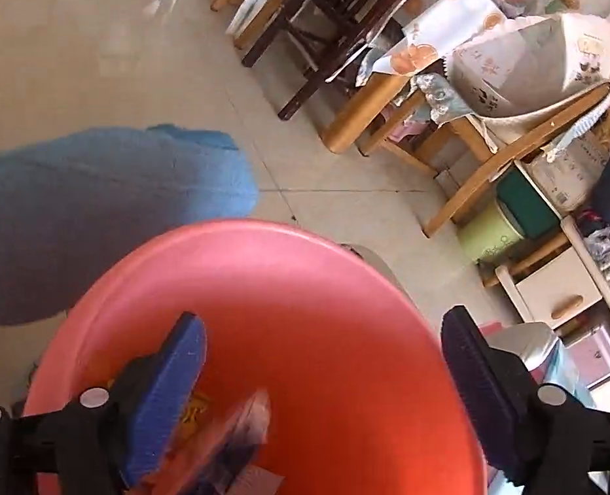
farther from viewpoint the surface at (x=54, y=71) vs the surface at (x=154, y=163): surface at (x=54, y=71)
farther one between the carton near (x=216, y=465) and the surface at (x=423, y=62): surface at (x=423, y=62)
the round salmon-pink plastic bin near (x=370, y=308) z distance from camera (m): 0.23
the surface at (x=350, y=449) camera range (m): 0.24
